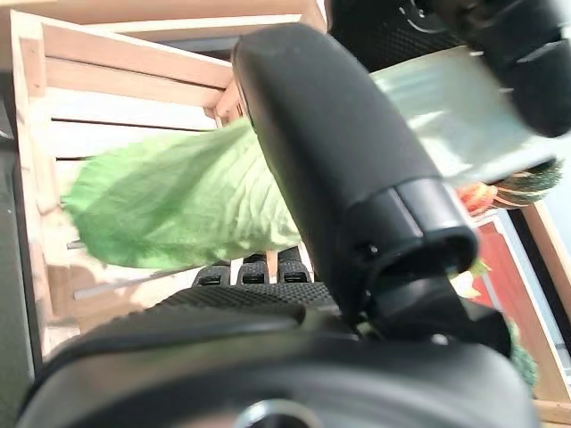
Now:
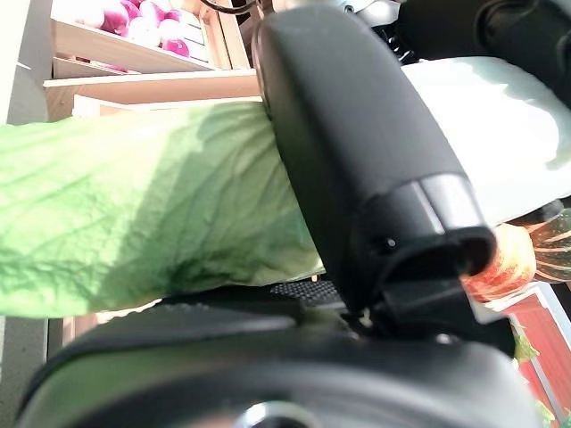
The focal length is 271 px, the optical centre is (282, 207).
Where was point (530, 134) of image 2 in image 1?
out of view
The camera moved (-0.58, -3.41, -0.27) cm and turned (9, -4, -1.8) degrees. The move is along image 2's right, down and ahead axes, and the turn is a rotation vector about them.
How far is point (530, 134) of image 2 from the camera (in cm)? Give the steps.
In image 1: out of view, so can't triangulate
Estimated depth ≈ 9.8 cm
